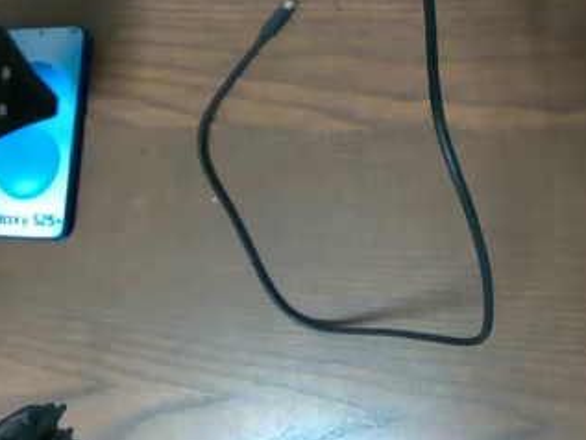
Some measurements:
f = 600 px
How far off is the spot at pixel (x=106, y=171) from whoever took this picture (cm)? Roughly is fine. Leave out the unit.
44

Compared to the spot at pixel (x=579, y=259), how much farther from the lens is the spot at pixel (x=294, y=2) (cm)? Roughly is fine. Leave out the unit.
7

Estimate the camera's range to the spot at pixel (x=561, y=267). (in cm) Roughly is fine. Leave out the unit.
35

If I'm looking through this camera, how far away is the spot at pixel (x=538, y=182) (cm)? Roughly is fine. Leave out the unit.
36

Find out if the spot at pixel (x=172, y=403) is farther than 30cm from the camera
Yep

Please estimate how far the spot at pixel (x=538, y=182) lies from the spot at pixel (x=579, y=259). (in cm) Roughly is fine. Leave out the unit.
5

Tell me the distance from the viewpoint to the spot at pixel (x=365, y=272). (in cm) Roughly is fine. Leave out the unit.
38

